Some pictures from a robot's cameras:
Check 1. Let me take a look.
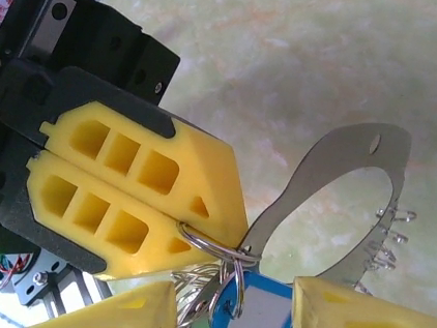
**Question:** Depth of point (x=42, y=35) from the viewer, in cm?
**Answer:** 13.5

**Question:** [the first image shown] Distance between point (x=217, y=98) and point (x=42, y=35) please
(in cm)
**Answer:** 26.8

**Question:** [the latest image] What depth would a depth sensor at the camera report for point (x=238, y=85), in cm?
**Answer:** 39.0

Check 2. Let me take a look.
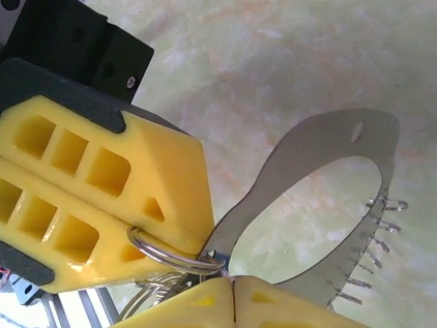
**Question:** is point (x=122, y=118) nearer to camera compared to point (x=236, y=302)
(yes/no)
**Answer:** no

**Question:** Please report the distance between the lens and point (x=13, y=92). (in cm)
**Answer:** 10.7

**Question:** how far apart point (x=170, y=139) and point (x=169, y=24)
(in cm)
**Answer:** 37.8

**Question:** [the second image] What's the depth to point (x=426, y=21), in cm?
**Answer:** 30.5

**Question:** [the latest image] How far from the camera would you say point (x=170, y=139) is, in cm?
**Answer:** 11.0

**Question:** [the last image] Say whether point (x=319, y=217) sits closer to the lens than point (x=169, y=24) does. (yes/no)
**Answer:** yes

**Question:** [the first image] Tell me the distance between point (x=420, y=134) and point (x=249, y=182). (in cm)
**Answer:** 13.8

